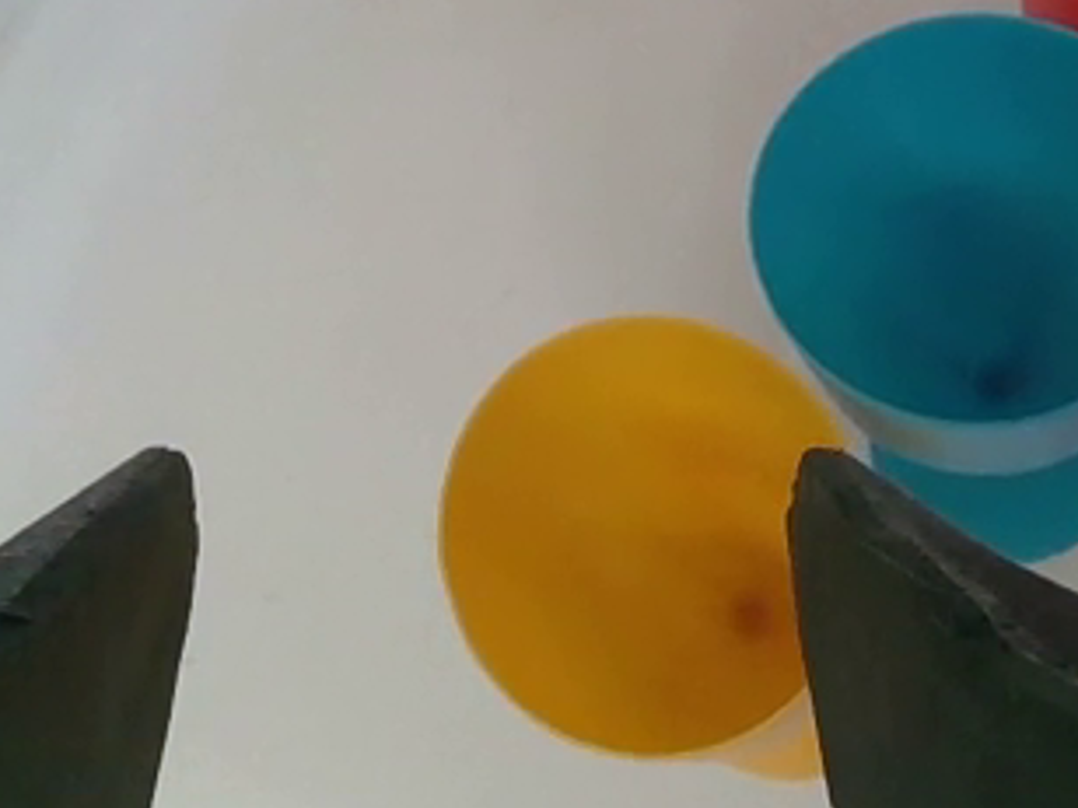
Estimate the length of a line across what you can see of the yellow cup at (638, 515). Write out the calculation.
Real size ≈ 8.2 cm
Edge pixels: (621, 752), (653, 320)
Size in pixels = √((653 - 621)² + (752 - 320)²) = 433 px
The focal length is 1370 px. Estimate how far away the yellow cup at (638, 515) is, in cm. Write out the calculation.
Depth = focal length × real size / size in pixels = 1370 × 8.2 / 433 = 25.9 cm
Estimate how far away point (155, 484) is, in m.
0.131
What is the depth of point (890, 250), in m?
0.320
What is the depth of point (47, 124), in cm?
57.3
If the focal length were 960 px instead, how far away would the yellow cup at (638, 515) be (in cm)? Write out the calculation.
Depth = focal length × real size / size in pixels = 960 × 8.2 / 433 = 18.2 cm
